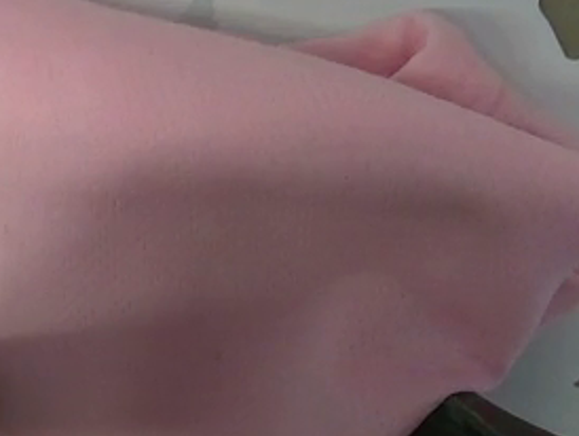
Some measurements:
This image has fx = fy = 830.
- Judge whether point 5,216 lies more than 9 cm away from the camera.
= Yes
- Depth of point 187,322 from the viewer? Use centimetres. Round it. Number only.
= 13
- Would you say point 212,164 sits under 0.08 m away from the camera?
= No
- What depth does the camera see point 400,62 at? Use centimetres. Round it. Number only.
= 13
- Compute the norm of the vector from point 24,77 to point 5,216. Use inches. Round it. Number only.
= 1
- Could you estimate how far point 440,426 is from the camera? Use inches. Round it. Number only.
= 5
